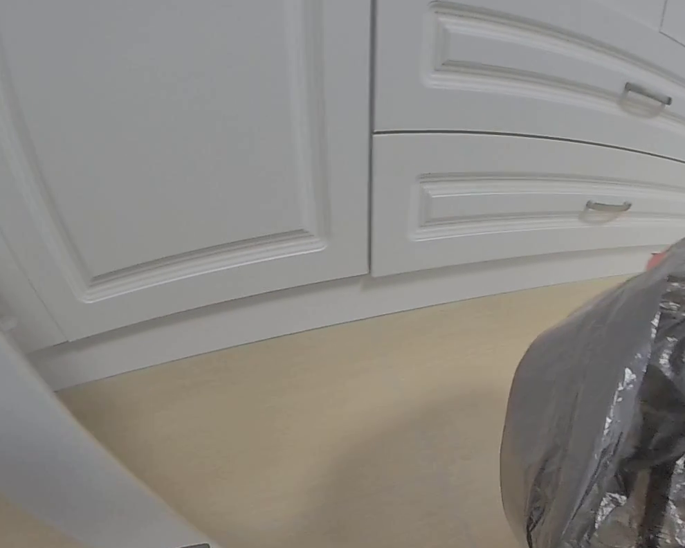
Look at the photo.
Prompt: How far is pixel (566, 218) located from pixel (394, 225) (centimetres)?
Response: Looks like 28.8 centimetres.

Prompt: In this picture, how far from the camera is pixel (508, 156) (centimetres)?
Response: I'd estimate 42.7 centimetres.

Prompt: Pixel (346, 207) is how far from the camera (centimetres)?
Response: 41.9 centimetres, roughly.

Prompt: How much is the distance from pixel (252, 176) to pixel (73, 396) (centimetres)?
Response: 39.7 centimetres or so.

